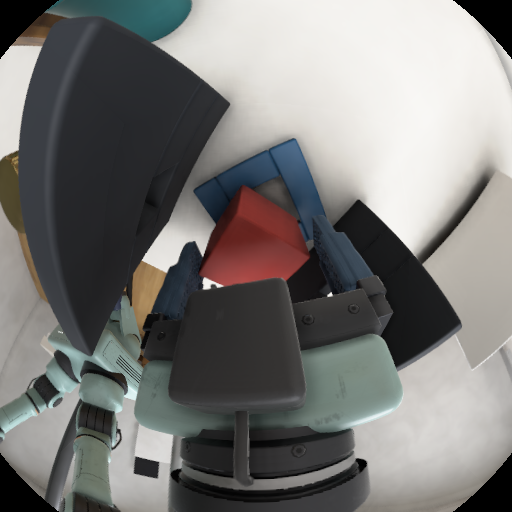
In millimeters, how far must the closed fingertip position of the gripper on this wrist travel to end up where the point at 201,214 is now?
66

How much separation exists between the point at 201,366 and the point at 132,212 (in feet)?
0.214

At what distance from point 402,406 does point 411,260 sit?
2.853 m

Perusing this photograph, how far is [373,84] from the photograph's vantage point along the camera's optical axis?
0.329 ft

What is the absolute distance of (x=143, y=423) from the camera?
0.042 m

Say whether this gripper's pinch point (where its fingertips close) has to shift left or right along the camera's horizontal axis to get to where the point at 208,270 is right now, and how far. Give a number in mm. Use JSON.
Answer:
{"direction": "left", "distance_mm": 34}

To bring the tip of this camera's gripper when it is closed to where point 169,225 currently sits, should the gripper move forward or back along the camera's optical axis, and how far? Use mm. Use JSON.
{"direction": "forward", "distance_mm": 33}

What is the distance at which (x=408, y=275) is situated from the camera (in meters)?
0.096

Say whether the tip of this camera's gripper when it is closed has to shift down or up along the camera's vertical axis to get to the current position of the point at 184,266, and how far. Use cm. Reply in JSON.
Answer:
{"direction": "down", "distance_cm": 1.8}

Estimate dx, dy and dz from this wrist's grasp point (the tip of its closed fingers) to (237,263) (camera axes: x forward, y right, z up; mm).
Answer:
(-24, -12, -16)

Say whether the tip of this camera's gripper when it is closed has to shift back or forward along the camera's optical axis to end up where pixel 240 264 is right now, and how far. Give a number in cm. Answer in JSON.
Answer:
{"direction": "back", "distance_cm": 2.3}

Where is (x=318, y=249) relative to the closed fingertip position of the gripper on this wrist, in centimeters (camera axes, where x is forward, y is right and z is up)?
(-1.6, 4.8, -0.6)

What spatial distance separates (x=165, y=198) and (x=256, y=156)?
0.079m

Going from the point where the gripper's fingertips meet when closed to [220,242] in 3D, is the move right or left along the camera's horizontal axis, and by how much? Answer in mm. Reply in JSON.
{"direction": "left", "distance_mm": 22}

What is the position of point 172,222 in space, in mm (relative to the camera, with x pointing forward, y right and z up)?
(188, -87, 35)

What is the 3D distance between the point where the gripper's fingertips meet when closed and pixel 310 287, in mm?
71

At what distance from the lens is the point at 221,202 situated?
6.63 inches

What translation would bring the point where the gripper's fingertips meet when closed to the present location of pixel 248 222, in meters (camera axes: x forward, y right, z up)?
(-0.043, -0.004, 0.009)

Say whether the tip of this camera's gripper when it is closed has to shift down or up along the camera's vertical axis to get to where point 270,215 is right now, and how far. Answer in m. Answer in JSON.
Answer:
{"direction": "up", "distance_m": 0.018}

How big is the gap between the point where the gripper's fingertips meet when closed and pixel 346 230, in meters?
0.088
